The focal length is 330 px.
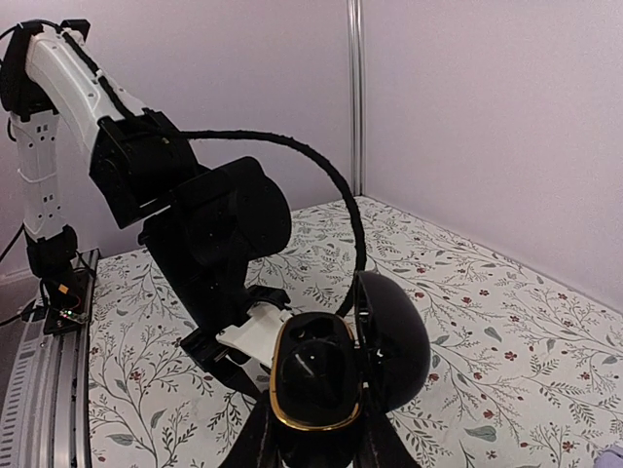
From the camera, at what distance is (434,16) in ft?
1.922

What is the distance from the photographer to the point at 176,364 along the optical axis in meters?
0.361

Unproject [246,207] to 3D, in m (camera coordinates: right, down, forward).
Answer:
(-0.042, -0.015, 0.206)

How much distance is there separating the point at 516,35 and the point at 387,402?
64.7 cm

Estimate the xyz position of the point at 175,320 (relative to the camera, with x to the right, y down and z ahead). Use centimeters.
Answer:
(-19.8, 12.7, 44.0)

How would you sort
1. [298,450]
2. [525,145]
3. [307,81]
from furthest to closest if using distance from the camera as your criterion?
[307,81] > [525,145] > [298,450]

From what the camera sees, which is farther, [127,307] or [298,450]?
[127,307]

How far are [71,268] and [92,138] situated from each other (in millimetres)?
356

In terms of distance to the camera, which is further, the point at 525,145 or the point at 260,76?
the point at 260,76

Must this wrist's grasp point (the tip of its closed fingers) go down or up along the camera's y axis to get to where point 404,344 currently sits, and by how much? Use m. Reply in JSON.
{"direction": "up", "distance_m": 0.024}

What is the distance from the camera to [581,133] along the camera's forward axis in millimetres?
403

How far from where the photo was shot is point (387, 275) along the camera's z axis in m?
0.536

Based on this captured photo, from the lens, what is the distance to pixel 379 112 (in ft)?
2.727

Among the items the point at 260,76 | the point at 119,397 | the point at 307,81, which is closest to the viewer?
the point at 119,397

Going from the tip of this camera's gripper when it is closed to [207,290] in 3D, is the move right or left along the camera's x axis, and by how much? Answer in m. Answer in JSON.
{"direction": "left", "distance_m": 0.085}

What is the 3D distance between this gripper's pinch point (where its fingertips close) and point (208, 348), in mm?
192

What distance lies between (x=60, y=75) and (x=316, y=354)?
0.332 meters

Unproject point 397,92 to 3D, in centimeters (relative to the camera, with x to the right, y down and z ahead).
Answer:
(20.9, -34.4, 75.2)

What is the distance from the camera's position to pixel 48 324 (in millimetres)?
398

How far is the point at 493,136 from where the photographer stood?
0.561 m

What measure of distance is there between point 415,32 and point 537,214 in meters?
0.481

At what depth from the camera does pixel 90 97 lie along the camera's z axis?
0.731 ft

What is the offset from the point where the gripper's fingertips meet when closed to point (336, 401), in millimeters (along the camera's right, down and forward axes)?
(4, -14, -25)

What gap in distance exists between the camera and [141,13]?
542 millimetres

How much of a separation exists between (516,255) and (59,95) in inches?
29.31

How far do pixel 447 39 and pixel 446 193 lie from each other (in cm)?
34.2

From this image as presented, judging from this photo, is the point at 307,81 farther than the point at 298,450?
Yes
